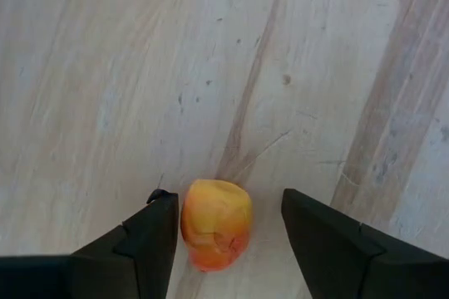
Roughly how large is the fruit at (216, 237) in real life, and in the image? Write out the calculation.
True size ≈ 3.3 cm
Edges: (216, 180), (216, 270)
Apparent size = 270 − 180 = 90 px
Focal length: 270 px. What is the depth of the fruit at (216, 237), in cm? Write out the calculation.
Depth = focal length × true size ÷ apparent size = 270 × 3.3 ÷ 90 = 9.9 cm
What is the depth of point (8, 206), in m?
0.133
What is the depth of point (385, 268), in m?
0.054
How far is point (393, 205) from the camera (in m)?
0.102
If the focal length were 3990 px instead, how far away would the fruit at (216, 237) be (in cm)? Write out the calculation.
Depth = focal length × true size ÷ apparent size = 3990 × 3.3 ÷ 90 = 146.3 cm
